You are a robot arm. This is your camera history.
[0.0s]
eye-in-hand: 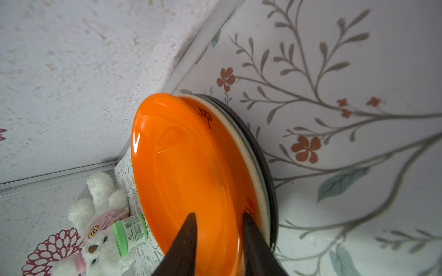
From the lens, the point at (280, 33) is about ninety-one millimetres away.
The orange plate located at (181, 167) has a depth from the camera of one hundred sixty millimetres.
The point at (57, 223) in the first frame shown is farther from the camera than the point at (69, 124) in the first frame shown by two hundred twenty-three millimetres.
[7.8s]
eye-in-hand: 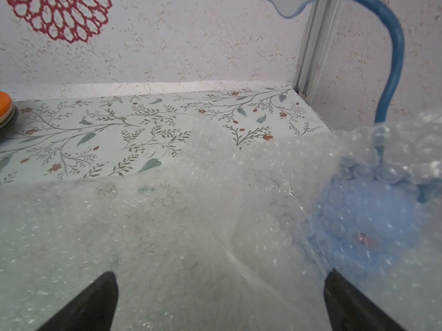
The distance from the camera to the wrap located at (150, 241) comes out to one hundred ninety-eight millimetres.
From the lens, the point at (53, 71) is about four hundred seven millimetres away.
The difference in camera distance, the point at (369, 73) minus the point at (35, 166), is sixty-three millimetres.
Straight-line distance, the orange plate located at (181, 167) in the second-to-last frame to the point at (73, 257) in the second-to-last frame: four hundred eighty-five millimetres.
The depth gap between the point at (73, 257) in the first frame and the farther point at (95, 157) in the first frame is one hundred two millimetres.
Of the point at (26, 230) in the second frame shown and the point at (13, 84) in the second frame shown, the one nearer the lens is the point at (26, 230) in the second frame shown.
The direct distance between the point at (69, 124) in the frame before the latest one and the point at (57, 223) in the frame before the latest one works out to four hundred thirty-nine millimetres.
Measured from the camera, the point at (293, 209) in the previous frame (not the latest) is ninety-nine millimetres away.
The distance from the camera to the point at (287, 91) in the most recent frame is four hundred twenty-nine millimetres.
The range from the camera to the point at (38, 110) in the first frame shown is two hundred fourteen millimetres.
